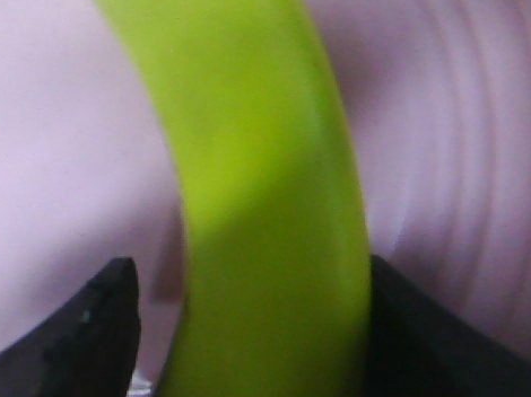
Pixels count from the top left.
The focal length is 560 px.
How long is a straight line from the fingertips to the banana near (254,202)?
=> Something like 3.5 centimeters.
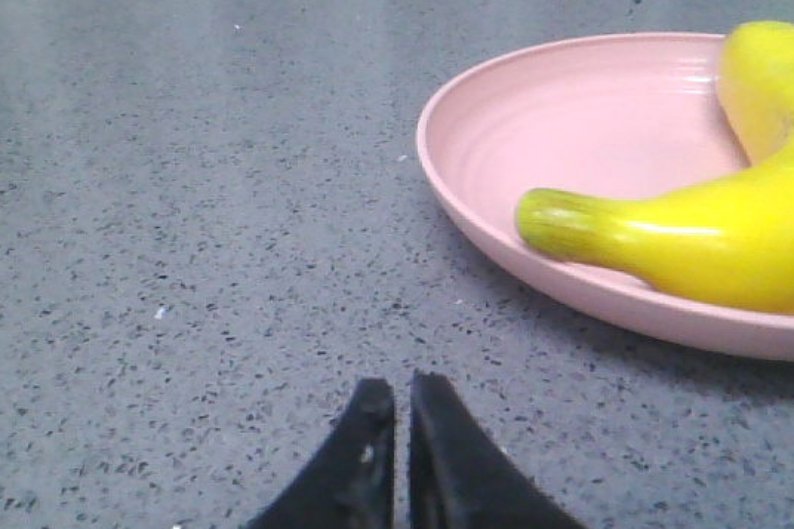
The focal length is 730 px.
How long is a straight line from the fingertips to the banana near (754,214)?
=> Something like 11.4 centimeters.
